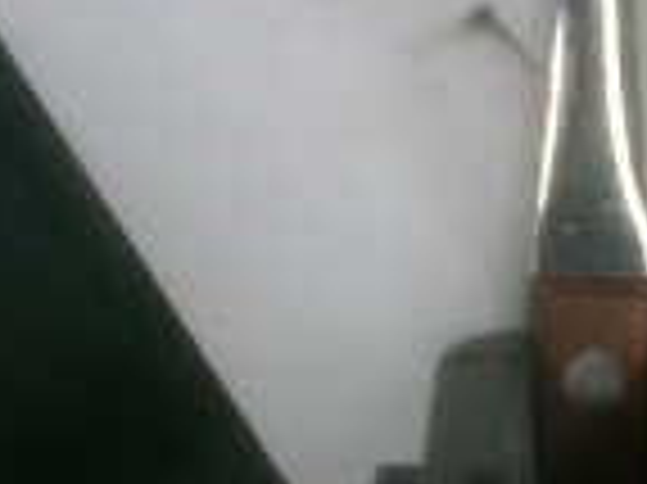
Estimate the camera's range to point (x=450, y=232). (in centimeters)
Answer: Its depth is about 10.8 centimeters.
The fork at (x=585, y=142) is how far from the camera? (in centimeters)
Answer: About 9.2 centimeters from the camera.
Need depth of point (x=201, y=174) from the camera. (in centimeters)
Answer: Approximately 11.4 centimeters.
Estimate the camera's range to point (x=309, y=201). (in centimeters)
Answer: Looks like 11.1 centimeters.
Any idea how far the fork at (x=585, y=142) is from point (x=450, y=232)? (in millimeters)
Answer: It's about 21 millimeters.
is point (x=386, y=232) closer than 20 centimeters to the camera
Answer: yes
